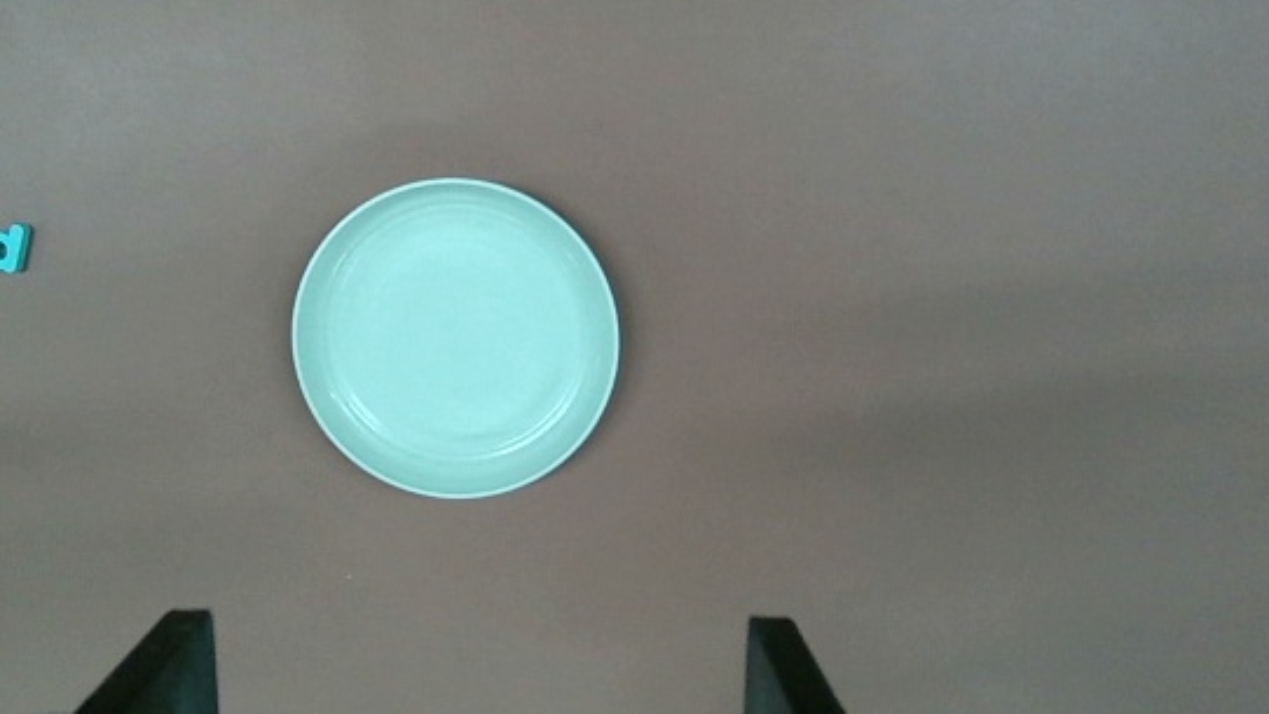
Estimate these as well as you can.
Query: Tell me how wide the green plate @ (457, 338) is.
Options: 13 centimetres | 20 centimetres | 9 centimetres | 29 centimetres
Result: 20 centimetres
